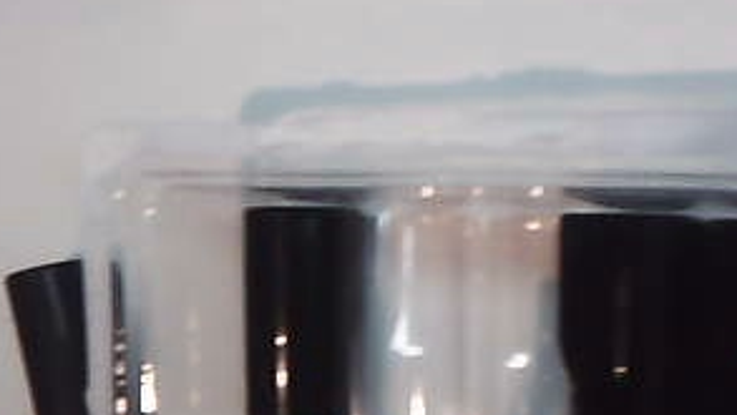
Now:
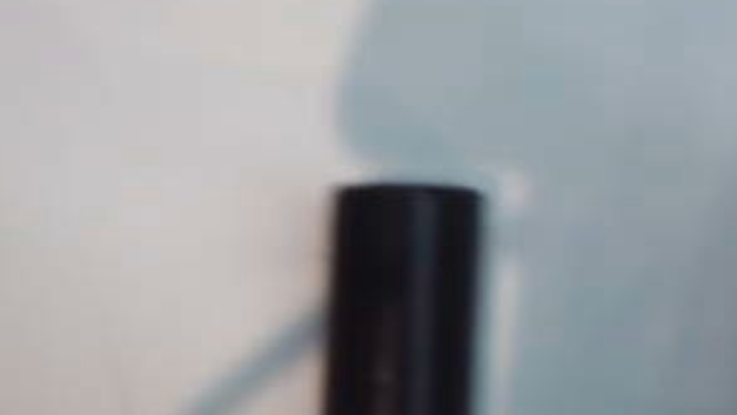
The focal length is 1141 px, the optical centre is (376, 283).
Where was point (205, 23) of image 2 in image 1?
out of view
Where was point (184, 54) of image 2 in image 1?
out of view
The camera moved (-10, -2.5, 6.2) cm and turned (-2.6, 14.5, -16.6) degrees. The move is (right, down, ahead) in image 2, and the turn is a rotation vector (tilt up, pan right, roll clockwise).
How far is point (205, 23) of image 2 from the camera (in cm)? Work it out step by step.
In image 1: out of view, so can't triangulate
Depth ≈ 13.0 cm
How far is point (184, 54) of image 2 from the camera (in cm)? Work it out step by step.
In image 1: out of view, so can't triangulate
Depth ≈ 13.1 cm
